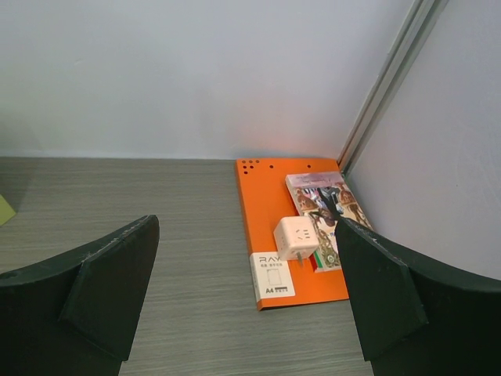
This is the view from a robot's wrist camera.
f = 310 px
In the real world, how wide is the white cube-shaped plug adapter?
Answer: 7.0 cm
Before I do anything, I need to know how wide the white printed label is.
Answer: 6.3 cm
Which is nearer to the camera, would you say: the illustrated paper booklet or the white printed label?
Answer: The white printed label
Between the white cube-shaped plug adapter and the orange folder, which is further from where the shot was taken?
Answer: The orange folder
